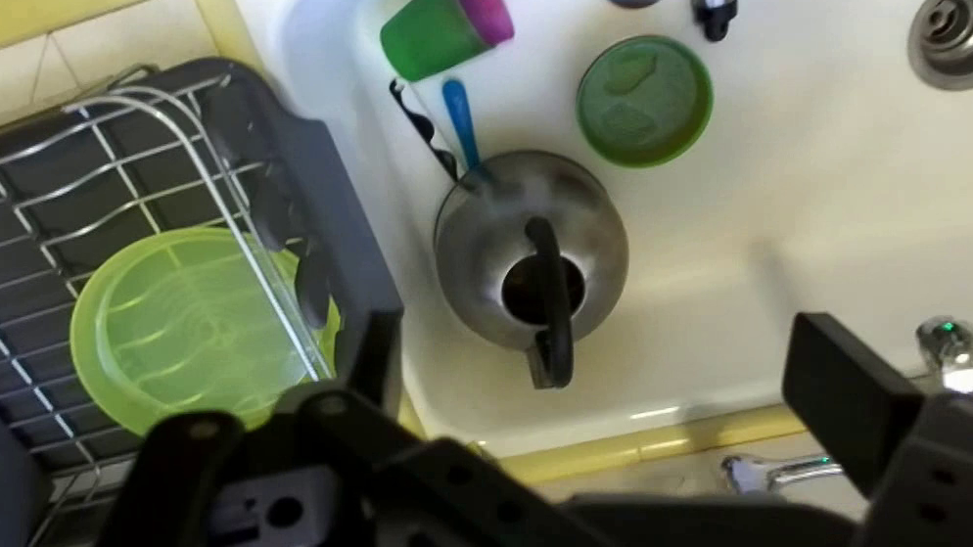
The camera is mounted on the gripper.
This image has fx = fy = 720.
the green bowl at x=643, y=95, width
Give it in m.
0.12 metres
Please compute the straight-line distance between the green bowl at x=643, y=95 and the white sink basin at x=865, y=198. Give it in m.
0.27 metres
